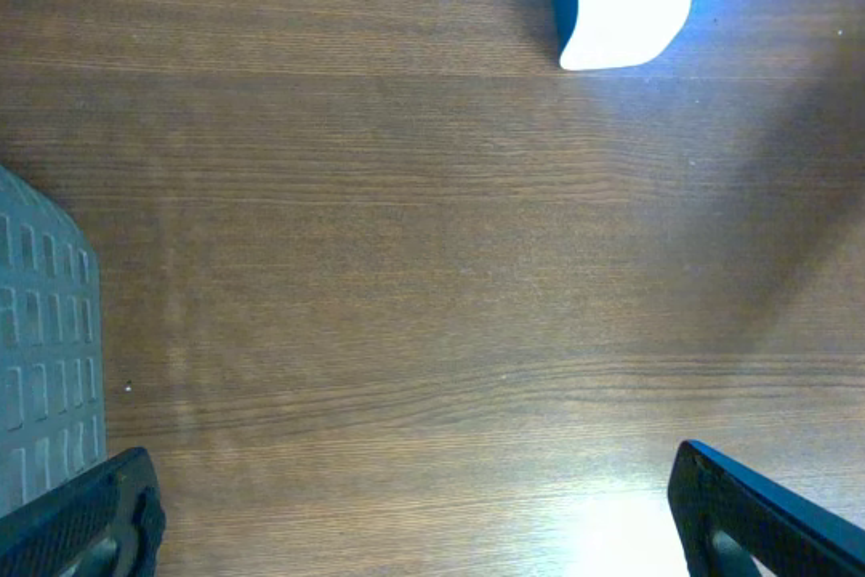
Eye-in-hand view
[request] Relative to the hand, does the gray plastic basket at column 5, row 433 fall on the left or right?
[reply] left
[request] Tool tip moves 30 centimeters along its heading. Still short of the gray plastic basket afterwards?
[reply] Nope.
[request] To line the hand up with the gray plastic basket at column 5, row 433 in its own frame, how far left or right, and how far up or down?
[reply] Left 18.2 centimeters / down 8.5 centimeters.
